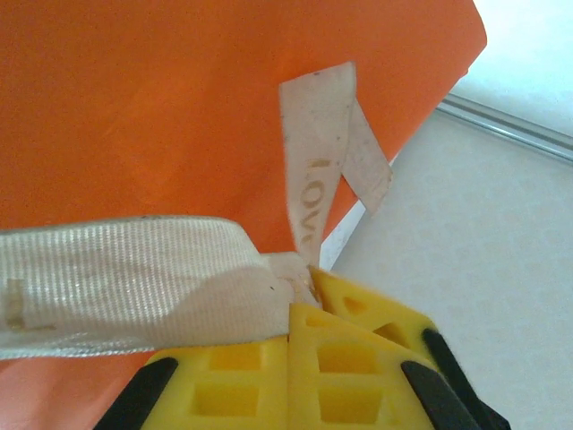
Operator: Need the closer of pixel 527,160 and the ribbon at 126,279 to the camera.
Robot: ribbon at 126,279
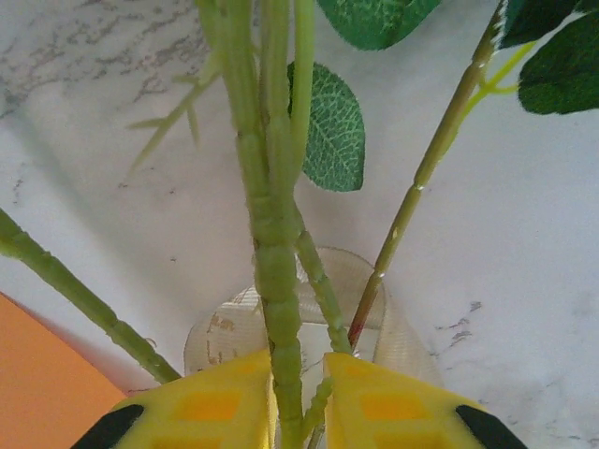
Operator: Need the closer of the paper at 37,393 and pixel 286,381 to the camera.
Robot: pixel 286,381
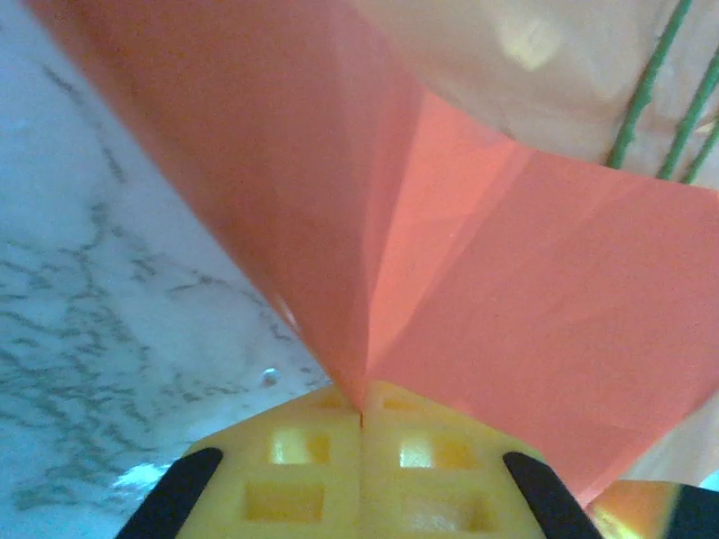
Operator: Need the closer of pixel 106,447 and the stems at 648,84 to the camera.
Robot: pixel 106,447
